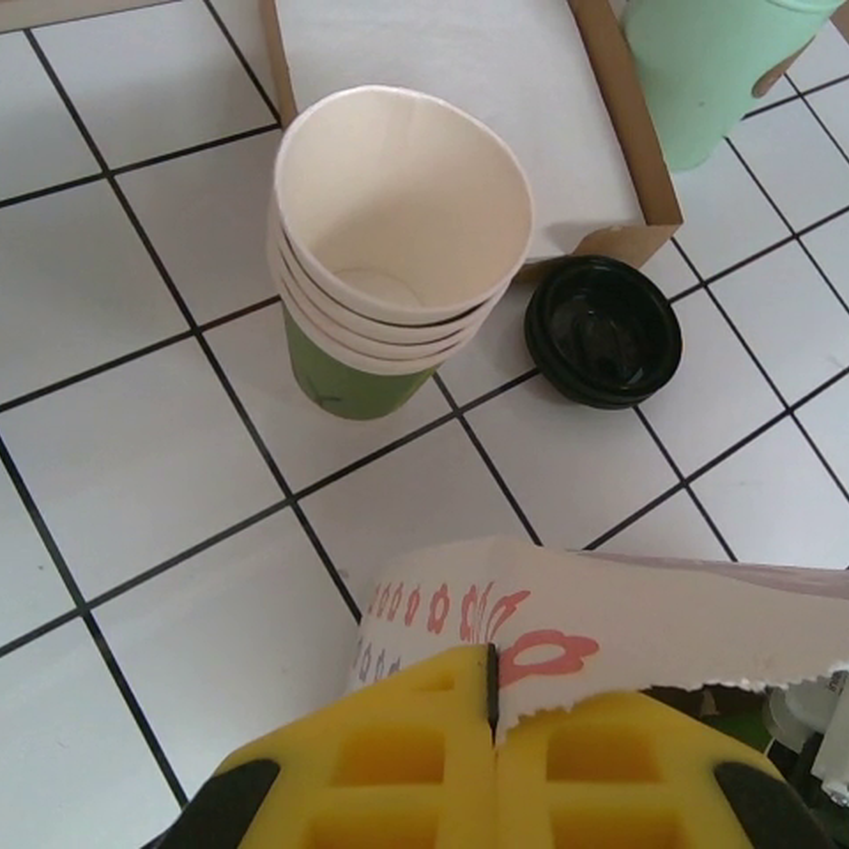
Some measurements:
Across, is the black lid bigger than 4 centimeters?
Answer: yes
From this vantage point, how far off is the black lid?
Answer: 40.8 centimeters
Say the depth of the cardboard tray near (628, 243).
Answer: 40.3 centimeters
